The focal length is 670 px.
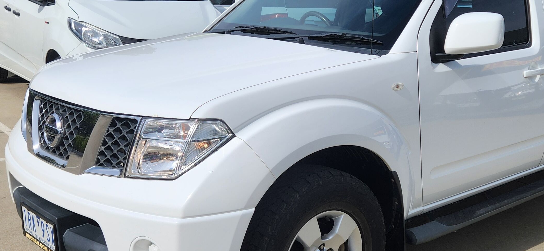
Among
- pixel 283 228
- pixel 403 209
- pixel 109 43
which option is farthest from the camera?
pixel 109 43

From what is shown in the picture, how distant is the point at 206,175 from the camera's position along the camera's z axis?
8.43 ft

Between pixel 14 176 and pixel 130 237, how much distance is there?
0.98m

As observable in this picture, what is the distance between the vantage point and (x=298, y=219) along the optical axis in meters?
2.75

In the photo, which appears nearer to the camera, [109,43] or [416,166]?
[416,166]

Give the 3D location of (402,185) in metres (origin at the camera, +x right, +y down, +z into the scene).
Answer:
(0.62, 0.29, 3.17)

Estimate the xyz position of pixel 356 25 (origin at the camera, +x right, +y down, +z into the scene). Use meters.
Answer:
(0.44, -0.52, 3.50)

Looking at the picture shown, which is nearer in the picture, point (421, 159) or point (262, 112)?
point (262, 112)

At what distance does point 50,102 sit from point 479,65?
2.12 meters

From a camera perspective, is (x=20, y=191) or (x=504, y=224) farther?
(x=504, y=224)

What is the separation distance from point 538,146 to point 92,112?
2.57 meters

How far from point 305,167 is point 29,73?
6088 millimetres

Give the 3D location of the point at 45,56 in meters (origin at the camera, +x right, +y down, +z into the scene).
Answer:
(-2.42, -0.74, 7.70)

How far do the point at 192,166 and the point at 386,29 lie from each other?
51.1 inches

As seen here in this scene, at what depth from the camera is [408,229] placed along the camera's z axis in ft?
11.1

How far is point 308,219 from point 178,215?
1.84 feet

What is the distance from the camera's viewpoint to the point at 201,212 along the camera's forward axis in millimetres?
2571

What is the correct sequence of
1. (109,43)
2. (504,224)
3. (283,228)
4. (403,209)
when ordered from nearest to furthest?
(283,228), (403,209), (504,224), (109,43)

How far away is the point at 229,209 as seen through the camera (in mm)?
2607

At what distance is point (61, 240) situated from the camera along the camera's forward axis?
2962mm

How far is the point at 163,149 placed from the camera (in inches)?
105

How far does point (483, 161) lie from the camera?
362 centimetres

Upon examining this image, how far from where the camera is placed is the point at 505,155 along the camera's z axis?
374 centimetres
